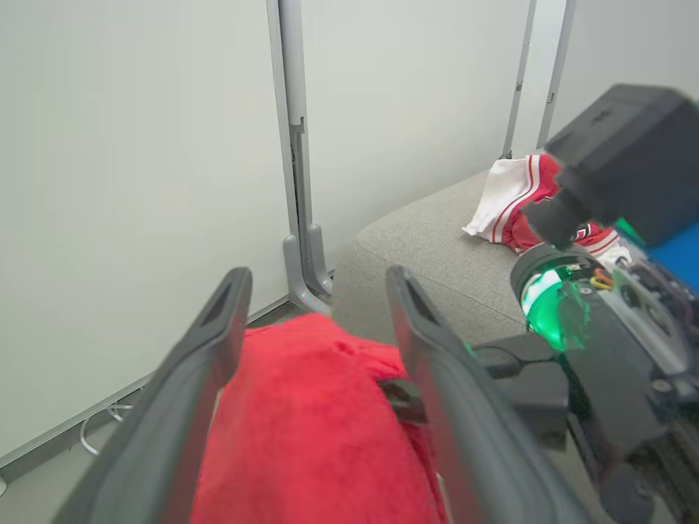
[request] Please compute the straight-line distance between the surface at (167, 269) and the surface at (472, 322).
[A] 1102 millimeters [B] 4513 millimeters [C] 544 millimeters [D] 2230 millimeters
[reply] C
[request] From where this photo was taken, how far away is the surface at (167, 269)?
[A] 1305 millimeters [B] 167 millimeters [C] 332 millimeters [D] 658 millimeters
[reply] D
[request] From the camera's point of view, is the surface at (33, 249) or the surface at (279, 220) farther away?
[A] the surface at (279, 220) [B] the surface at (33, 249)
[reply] A
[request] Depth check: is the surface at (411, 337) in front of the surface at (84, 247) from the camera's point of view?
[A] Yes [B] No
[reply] A
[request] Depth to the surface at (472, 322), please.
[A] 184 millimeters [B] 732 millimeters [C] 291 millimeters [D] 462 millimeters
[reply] D
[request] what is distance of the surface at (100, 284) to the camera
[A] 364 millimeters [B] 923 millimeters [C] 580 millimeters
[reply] C
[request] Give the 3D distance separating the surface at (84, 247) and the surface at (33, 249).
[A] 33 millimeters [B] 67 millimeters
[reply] B
